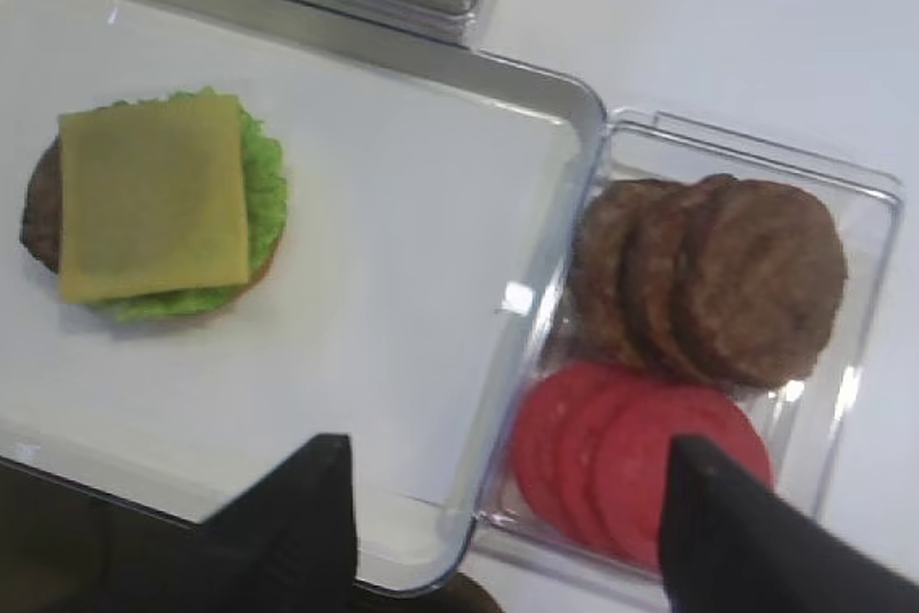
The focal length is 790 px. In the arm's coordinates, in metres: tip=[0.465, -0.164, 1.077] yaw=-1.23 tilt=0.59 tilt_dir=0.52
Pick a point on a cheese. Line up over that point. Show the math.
Cheese: at (156, 211)
Going straight down, the gripper lands at: (565, 512)
Gap right in the image ≈ -0.181 m
Gap up in the image ≈ 0.131 m
Image right, in the arm's axes = (cos(yaw), sin(yaw)) = (cos(-1.23), sin(-1.23)) = (0.334, -0.942)
Image up, in the arm's axes = (-sin(yaw), cos(yaw)) = (0.942, 0.334)
Move = gap right * image right + gap up * image up = -0.181 * (0.334, -0.942) + 0.131 * (0.942, 0.334) = (0.063, 0.214) m
Goal = tip + move = (0.465, -0.164) + (0.063, 0.214) = (0.528, 0.050) m
Distance to move = sqrt(0.063^2 + 0.214^2) = 0.223 m
Lined up before moving (within 0.02 m)? 0.223 >= 0.02, so no
